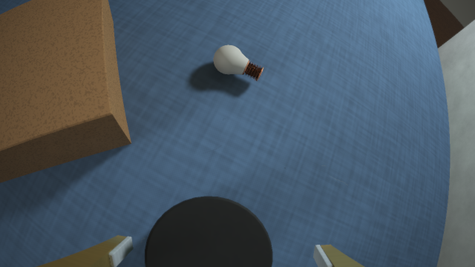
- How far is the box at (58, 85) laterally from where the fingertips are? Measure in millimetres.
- left: 97 millimetres
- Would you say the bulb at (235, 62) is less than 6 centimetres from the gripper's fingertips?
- no
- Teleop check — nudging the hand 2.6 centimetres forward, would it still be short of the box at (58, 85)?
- no
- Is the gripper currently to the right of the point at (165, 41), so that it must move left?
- yes
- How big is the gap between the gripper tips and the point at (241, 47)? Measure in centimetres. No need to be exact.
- about 18 centimetres
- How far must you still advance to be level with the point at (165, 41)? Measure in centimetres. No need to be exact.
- about 11 centimetres
